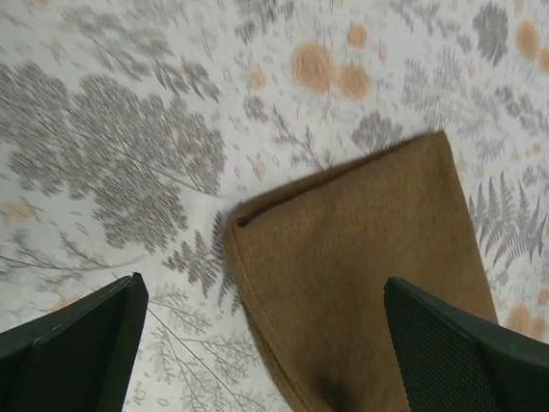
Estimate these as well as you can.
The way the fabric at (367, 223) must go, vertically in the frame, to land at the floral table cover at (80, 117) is up.
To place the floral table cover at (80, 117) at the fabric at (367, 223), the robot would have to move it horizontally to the right in the image.
